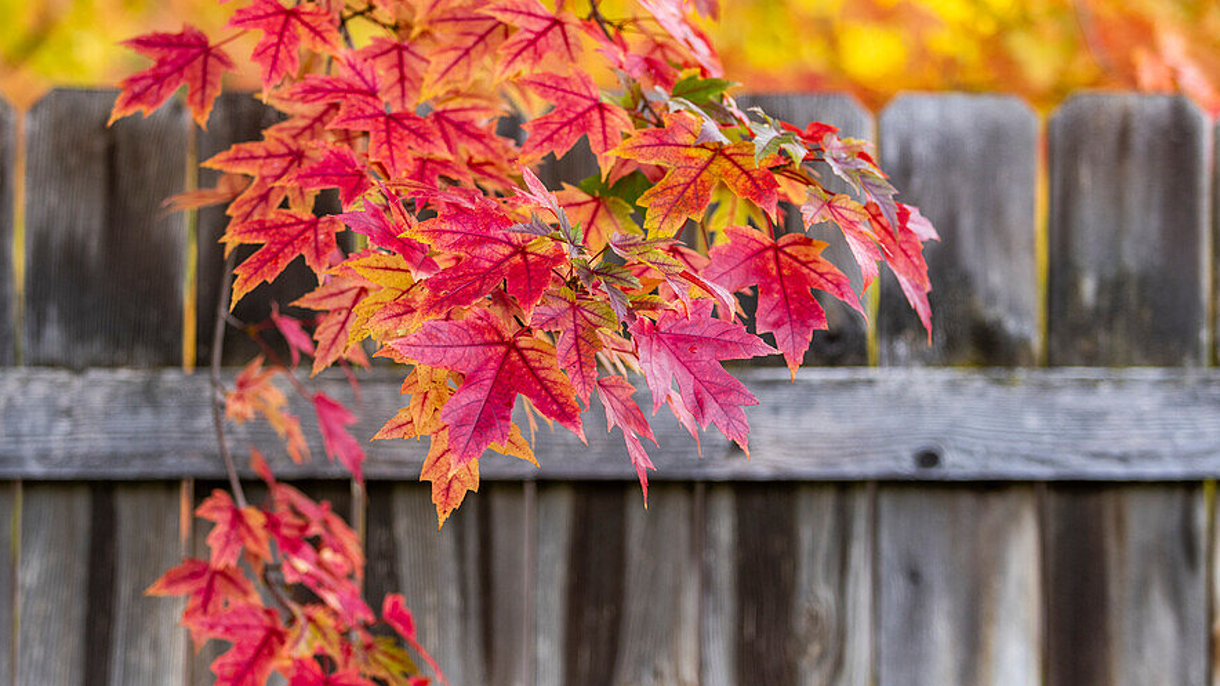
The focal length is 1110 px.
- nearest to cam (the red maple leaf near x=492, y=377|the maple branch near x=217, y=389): The red maple leaf.
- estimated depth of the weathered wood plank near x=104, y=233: 38in.
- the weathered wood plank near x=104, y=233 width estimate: 5in.
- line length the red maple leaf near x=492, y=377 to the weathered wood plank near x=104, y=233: 23in.
